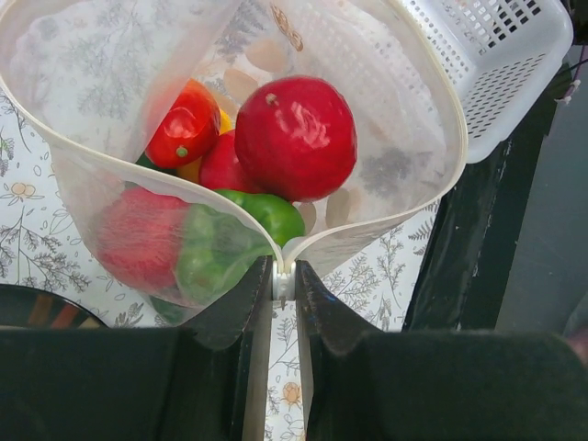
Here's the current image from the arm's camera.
Query: Tell me the distance between the camera and point [554, 124]. Use a full sentence.
Result: In camera coordinates, point [554, 124] has a depth of 53.9 cm.
Query: Depth check: which is nearer the camera, point [246, 280] or point [421, 289]? Use a full sentence.
Result: From the camera's viewpoint, the closer of point [246, 280] and point [421, 289] is point [246, 280].
Query: Estimate how far from the lens point [268, 124] is. Use a full sentence.
Result: In this image, the depth of point [268, 124] is roughly 19.2 cm.
Query: Between point [564, 399] and point [498, 62], which is further from where the shot was taken? Use a full sentence.
Result: Between point [498, 62] and point [564, 399], the object deeper in the scene is point [498, 62].
